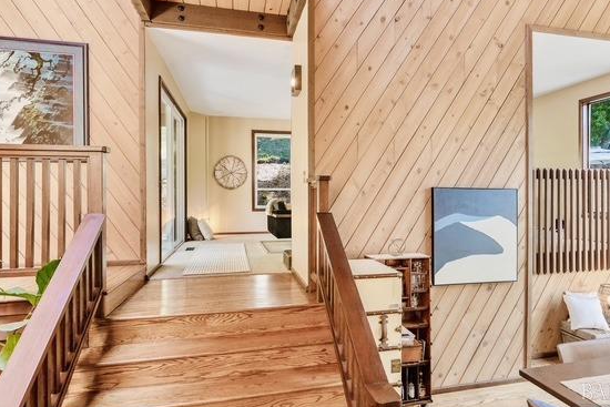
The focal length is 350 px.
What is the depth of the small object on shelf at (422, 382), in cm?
317.0
